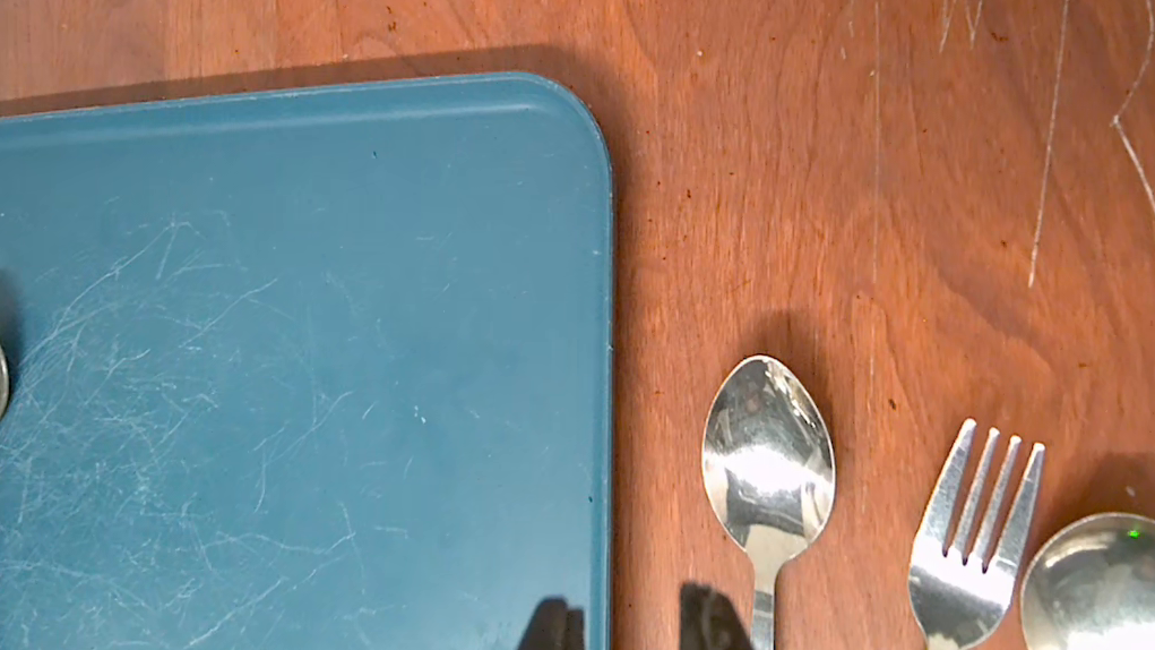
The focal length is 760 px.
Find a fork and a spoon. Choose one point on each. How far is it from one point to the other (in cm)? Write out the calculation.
Fork: pixel (964, 573), depth ≈ 18.7 cm
Spoon: pixel (768, 445), depth ≈ 19.7 cm
Difference in the image plane ≈ 5.4 cm
Depth difference = 19.7 - 18.7 = 1.0 cm
Total distance = √(difference in the image plane² + depth difference²) = √(5.4² + 1.0²) = 5.5 cm
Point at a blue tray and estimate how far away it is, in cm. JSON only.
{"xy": [293, 290], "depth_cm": 26.8}
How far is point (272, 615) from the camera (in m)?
0.26
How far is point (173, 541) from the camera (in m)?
0.28
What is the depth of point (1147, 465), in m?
0.18
